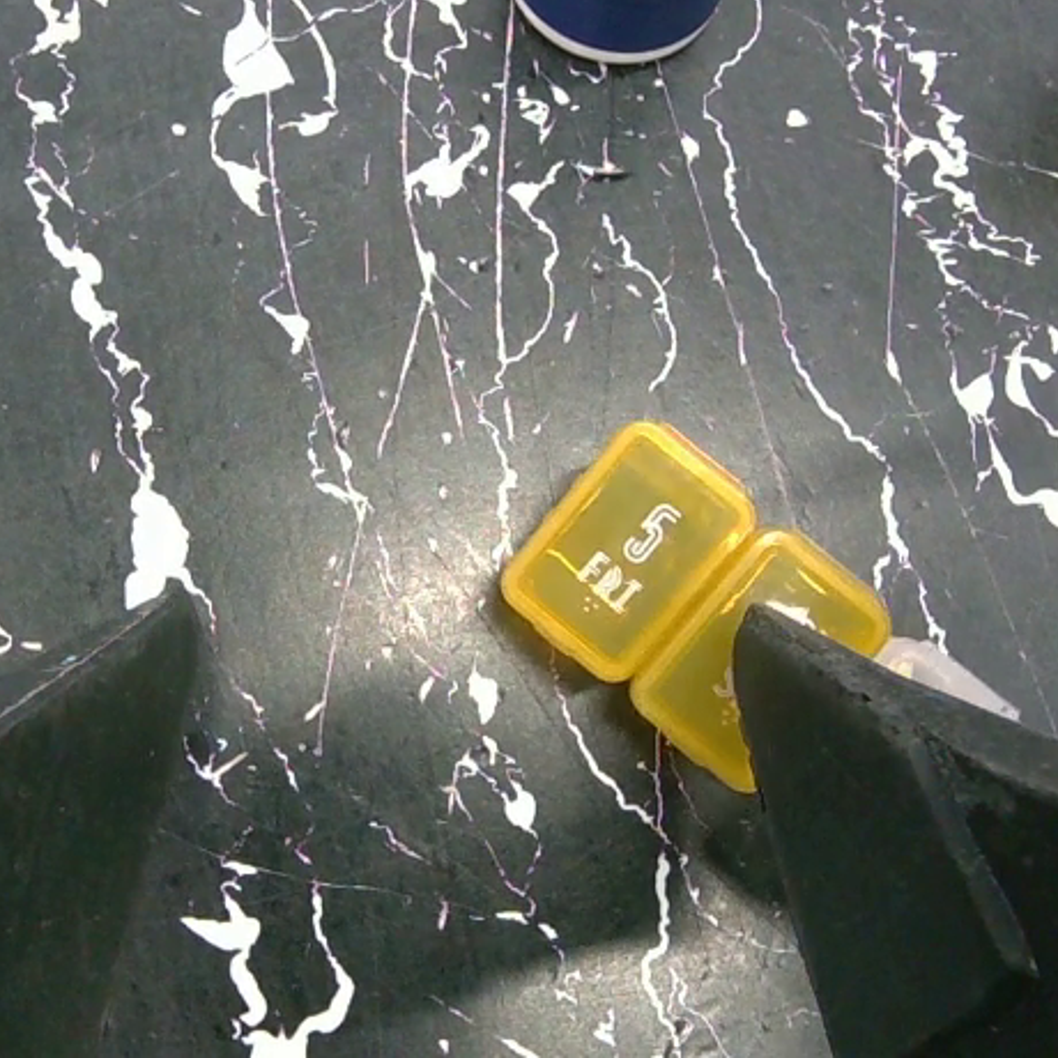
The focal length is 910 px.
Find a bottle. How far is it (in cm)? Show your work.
Location: (617, 10)
Edge pixels: (520, 9), (714, 9)
Size in pixels = 714 − 520 = 194 px
True size ≈ 4.1 cm
Depth = focal length × true size / size in pixels = 910 × 4.1 / 194 = 19.2 cm
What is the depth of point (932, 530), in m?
0.19
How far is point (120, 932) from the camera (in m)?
0.12
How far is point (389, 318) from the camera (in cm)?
18.5
